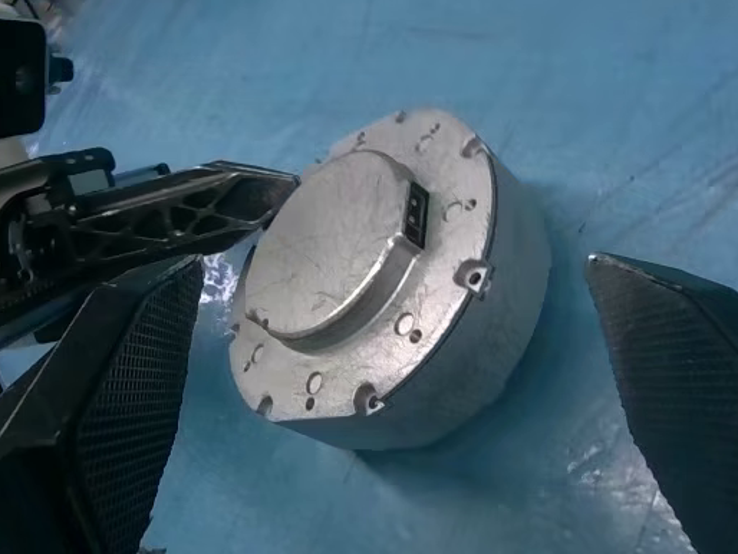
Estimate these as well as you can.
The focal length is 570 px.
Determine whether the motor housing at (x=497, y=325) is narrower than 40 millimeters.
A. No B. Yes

A

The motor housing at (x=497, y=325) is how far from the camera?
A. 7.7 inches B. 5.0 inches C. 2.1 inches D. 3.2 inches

B

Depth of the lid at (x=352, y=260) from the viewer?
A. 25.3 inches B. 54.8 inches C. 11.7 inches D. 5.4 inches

D

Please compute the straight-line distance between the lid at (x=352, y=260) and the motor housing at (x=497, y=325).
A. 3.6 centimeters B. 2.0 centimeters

A

